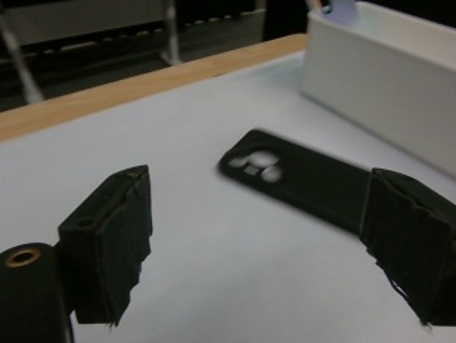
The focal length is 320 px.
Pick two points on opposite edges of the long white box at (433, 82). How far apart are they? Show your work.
Physical size ≈ 13.5 cm
Edges: (413, 152), (449, 28)
Size in the image = √((449 − 413)² + (152 − 28)²) = 129 px
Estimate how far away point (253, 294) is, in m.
0.21
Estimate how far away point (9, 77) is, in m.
1.66
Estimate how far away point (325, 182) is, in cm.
27.8
